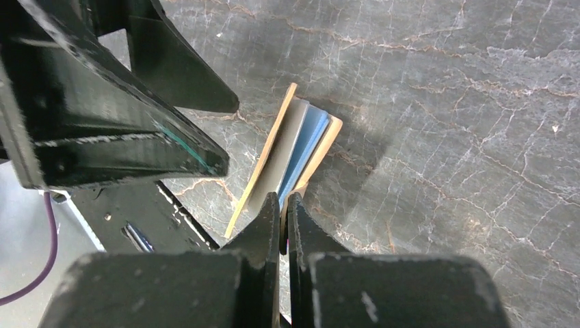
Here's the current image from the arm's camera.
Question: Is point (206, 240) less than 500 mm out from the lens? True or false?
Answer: true

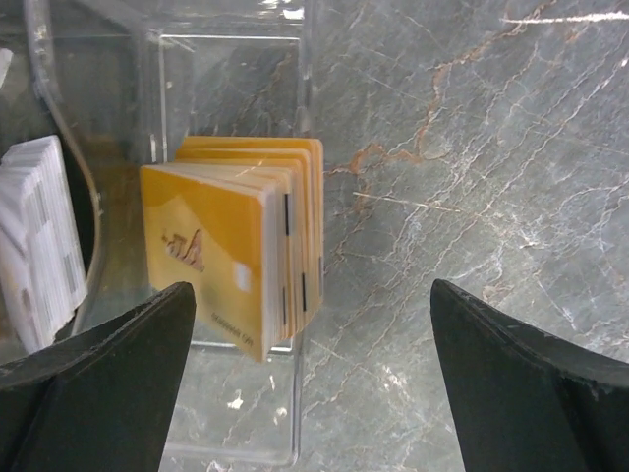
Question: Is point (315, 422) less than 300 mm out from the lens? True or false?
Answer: true

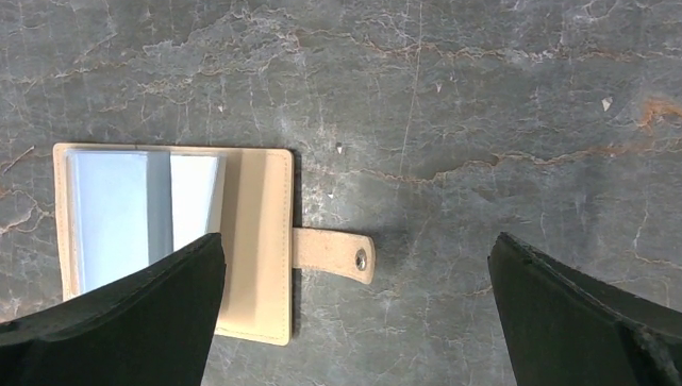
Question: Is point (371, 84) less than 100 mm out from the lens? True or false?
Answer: false

